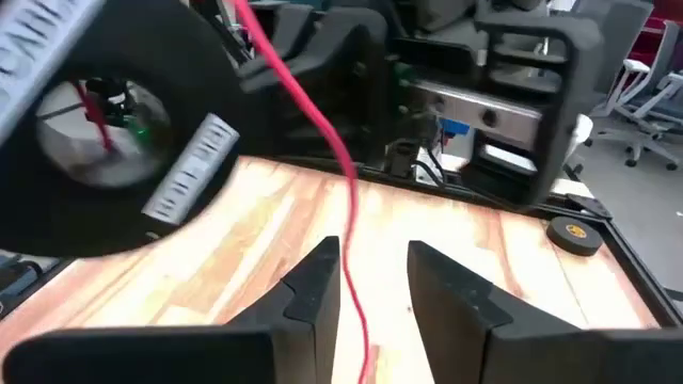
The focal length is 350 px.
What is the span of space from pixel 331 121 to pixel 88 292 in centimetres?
39.3

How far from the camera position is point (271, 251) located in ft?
1.52

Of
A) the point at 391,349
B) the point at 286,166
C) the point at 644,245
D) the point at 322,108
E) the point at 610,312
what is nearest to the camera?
the point at 322,108

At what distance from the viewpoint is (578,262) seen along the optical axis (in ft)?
1.71

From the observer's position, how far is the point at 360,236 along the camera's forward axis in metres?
0.51

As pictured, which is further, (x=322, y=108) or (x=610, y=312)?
(x=610, y=312)

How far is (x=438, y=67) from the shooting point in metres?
0.12

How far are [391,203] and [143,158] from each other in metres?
0.52

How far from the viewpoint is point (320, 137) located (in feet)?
0.42

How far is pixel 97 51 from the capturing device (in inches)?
2.52

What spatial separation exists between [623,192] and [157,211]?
305.0 cm

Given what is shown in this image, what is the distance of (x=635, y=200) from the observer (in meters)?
2.32

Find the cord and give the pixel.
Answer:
(352,203)

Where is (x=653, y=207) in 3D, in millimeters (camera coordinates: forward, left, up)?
(2263, -2053, -92)

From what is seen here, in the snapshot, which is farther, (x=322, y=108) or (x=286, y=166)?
(x=286, y=166)

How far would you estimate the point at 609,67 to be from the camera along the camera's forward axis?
230.9 centimetres

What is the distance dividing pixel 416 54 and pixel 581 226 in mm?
588

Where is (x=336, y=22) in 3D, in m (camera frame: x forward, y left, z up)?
(0.118, 0.002, 0.058)
